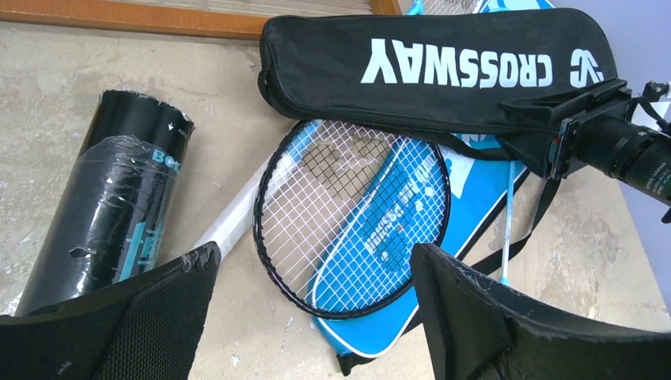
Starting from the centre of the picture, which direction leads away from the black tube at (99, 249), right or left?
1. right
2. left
1
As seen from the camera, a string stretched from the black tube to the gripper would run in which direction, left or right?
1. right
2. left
1
